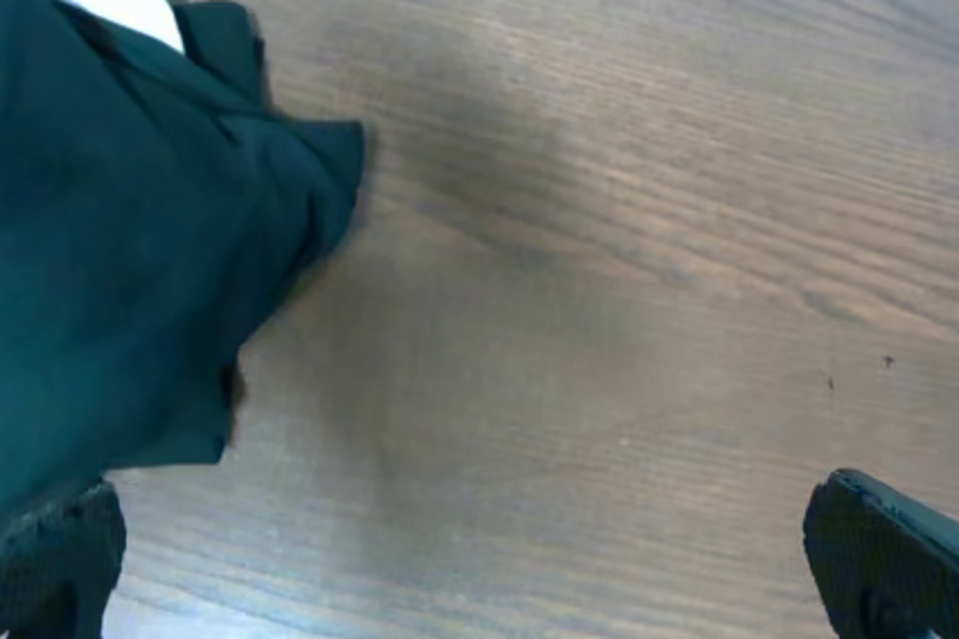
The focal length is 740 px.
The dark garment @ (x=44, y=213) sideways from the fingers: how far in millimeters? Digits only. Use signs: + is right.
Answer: -143
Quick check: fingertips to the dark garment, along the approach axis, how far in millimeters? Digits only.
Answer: 156
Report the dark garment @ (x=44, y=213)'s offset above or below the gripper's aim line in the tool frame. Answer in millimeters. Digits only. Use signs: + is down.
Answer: 25
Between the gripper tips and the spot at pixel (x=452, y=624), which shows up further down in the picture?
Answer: the spot at pixel (x=452, y=624)
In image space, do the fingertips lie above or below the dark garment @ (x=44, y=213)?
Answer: below
